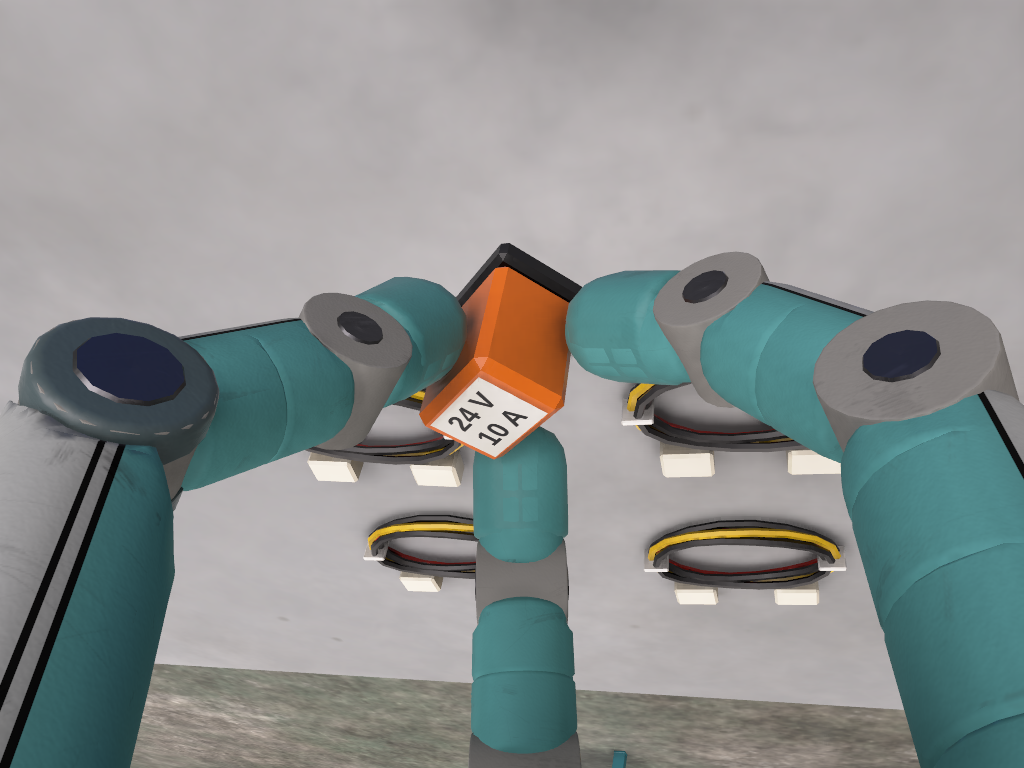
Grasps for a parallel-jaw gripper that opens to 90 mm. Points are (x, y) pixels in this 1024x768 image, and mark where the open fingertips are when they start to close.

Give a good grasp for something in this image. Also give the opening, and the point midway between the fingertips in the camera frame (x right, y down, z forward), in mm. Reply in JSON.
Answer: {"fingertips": [[727, 517], [733, 591]], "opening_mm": 87, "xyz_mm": [124, 98, 437]}

